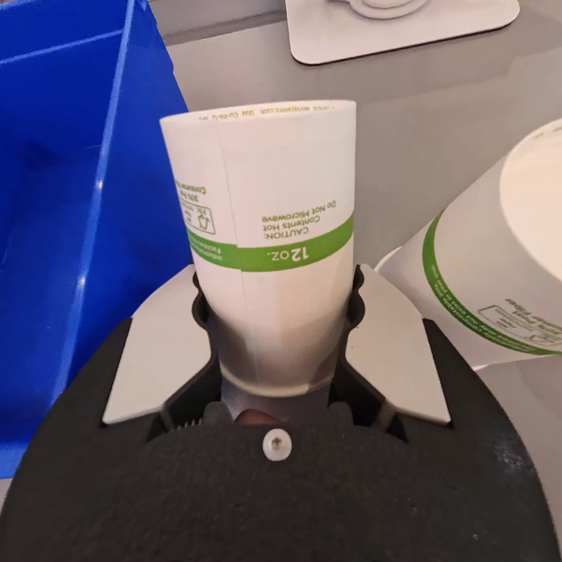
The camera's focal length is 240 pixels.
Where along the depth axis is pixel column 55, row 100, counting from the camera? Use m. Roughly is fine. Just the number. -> 0.21
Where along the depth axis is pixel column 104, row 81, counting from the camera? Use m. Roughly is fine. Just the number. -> 0.20
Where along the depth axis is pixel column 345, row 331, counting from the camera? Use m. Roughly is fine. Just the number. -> 0.12
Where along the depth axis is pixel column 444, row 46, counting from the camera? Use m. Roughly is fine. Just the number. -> 0.23
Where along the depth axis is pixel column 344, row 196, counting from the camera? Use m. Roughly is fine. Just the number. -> 0.08
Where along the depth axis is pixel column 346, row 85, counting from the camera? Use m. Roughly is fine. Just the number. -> 0.24
